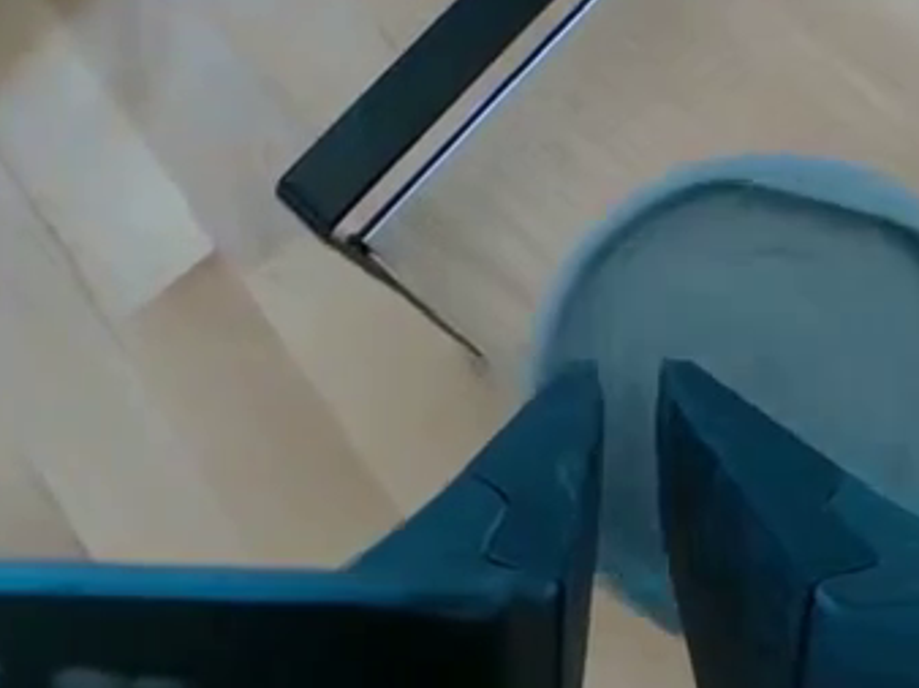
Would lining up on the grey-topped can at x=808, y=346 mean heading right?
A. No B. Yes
B
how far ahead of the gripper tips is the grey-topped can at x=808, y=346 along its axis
0.009 meters
